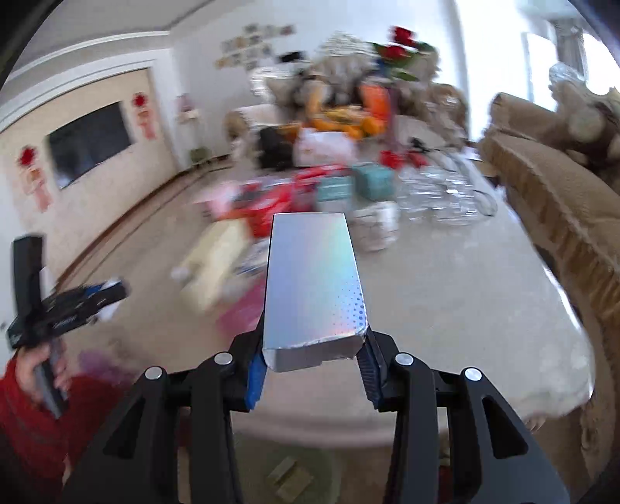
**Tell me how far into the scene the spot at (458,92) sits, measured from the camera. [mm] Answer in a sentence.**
The camera sees the spot at (458,92) at a depth of 960 millimeters.

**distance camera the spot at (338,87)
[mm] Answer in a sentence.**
From the lens, the spot at (338,87) is about 1569 millimeters away.

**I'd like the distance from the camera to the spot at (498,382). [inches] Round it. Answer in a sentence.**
From the viewpoint of this photo, the spot at (498,382) is 5 inches away.

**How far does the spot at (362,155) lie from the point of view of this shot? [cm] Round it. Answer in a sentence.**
The z-distance from the camera to the spot at (362,155) is 62 centimeters.

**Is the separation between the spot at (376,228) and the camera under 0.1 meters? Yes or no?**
no

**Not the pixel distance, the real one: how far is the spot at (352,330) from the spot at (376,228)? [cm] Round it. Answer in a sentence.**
A straight line from the spot at (352,330) to the spot at (376,228) would be 20 centimeters long.

